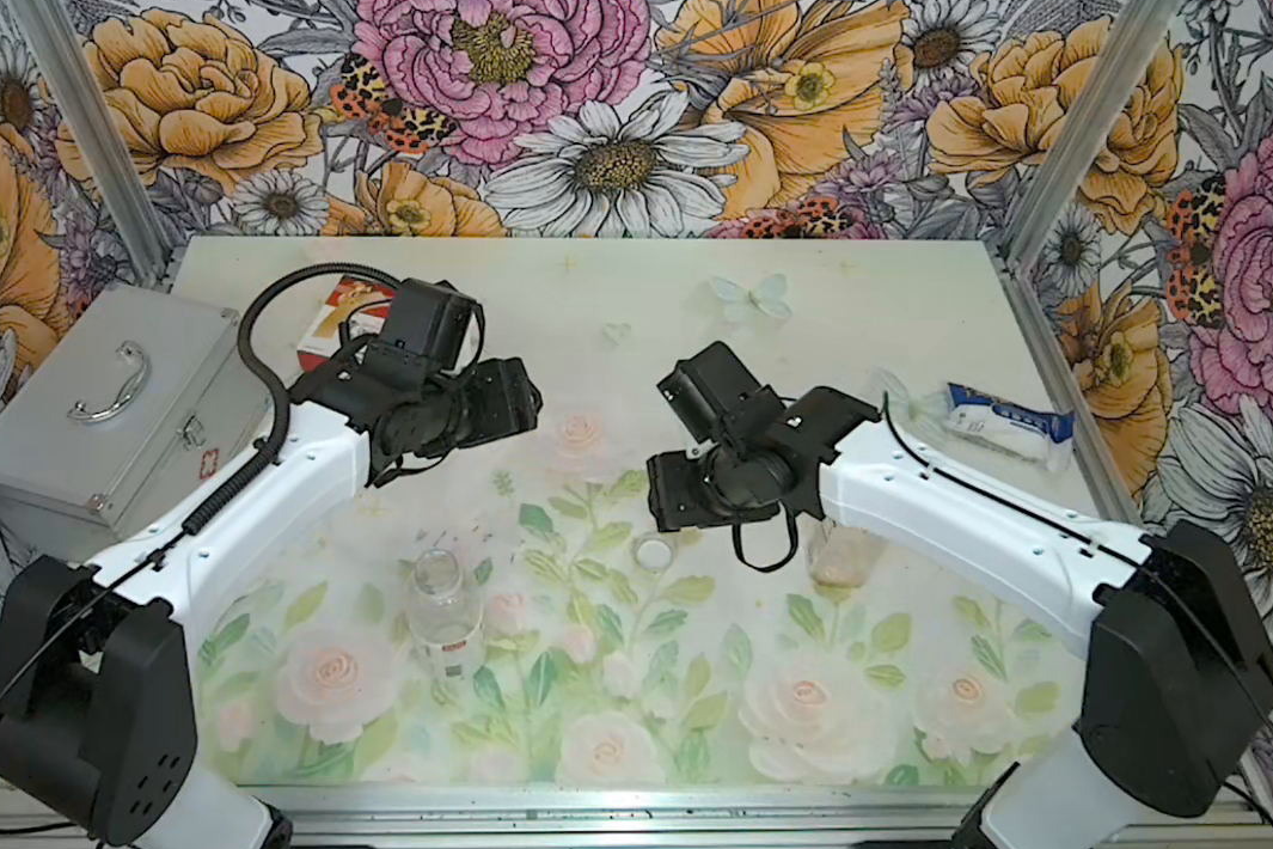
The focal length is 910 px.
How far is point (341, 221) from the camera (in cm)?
124.9
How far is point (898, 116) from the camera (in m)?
1.12
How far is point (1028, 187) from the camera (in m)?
1.21
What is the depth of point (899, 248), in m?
1.27
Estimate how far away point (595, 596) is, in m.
0.93
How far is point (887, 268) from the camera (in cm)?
125.2
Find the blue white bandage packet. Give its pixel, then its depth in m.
(967, 409), 1.041 m
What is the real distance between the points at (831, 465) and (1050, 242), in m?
0.83
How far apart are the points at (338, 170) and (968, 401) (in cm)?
82.4
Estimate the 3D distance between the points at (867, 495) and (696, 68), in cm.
64.3
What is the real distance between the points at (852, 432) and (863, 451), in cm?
2.0
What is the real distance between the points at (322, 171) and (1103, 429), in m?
1.03
